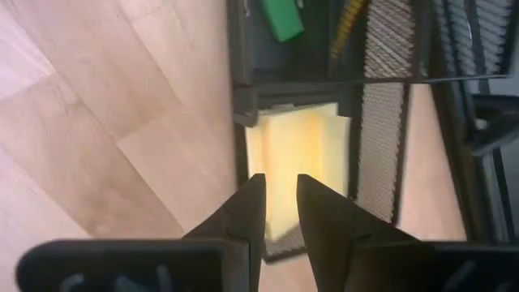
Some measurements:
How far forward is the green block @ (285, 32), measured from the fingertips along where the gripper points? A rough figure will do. ~9 centimeters
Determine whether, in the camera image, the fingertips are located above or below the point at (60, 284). above
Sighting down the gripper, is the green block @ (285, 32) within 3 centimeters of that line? no
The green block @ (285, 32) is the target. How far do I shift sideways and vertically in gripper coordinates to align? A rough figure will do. right by 1 centimeter; up by 6 centimeters
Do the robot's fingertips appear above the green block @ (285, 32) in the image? no
